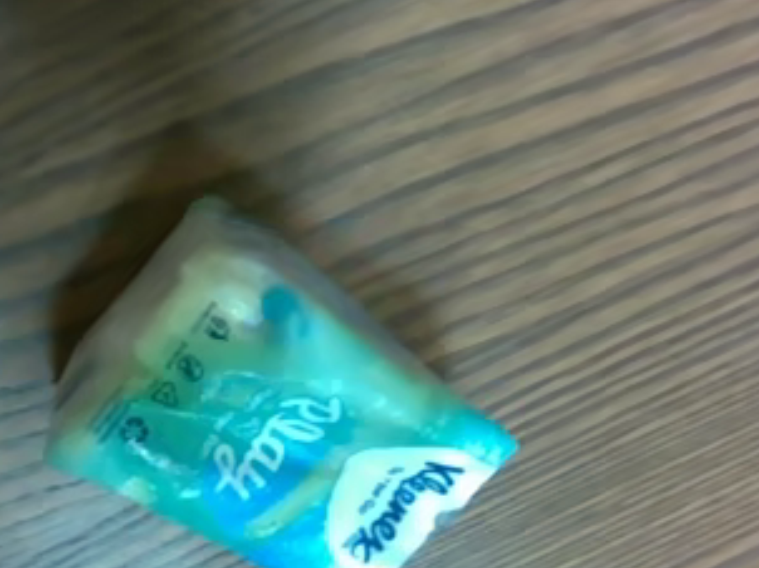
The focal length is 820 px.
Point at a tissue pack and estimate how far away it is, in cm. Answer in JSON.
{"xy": [262, 441], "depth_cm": 14.4}
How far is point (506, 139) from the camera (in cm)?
16.1
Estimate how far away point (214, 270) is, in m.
0.131
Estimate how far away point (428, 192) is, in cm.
16.2
